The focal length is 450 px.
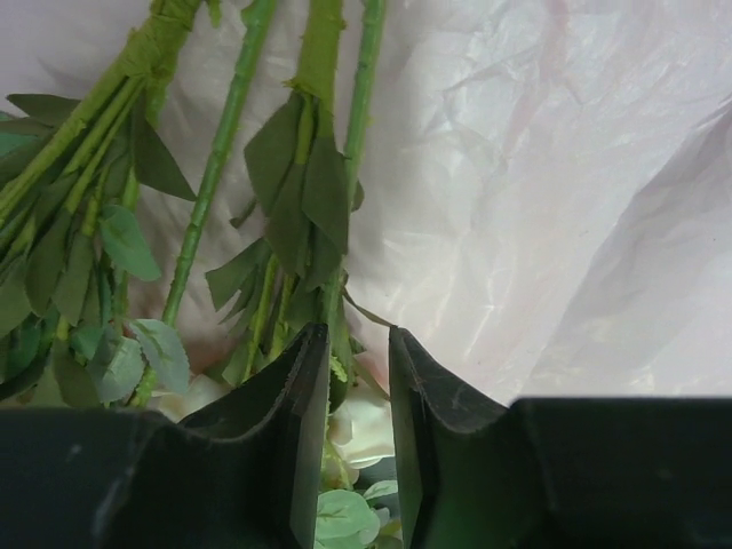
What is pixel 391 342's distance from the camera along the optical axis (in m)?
0.125

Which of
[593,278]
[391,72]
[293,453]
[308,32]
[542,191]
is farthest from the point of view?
[593,278]

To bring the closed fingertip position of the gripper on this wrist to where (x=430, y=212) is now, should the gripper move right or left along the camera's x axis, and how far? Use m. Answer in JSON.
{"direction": "right", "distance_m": 0.026}

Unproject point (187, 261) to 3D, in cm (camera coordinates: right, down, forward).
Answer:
(-5.9, -0.5, 14.8)

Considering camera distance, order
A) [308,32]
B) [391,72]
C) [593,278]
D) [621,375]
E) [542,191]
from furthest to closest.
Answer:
[621,375]
[593,278]
[542,191]
[391,72]
[308,32]

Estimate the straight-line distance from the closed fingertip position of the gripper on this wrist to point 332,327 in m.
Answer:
0.008

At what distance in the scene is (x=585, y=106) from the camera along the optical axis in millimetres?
135

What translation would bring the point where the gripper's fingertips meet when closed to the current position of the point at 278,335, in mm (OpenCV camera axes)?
(-26, 1, 1)

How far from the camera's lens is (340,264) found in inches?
5.01

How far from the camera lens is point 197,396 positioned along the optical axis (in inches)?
7.45

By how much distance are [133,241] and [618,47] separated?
14.4 cm

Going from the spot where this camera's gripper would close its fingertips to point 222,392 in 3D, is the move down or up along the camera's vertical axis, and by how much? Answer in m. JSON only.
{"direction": "down", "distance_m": 0.030}

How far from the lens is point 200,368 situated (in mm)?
202

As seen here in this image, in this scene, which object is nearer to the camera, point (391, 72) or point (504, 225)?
point (391, 72)

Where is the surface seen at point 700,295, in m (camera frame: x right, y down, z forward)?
(0.127, 0.007, 0.169)

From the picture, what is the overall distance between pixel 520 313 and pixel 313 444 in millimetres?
123

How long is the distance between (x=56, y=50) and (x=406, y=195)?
108 mm

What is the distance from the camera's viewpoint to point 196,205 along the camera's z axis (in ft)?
0.441

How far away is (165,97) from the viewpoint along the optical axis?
0.119 meters

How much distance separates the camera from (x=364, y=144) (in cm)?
14.0

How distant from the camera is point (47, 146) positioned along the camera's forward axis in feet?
0.356

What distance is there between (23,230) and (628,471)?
0.465ft

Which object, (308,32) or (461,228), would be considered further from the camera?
(461,228)

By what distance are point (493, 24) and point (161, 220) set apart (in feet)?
0.366

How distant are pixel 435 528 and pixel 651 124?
13.5 cm

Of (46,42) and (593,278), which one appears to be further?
(593,278)

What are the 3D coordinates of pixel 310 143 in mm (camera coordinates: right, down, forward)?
(-14, -33, 111)
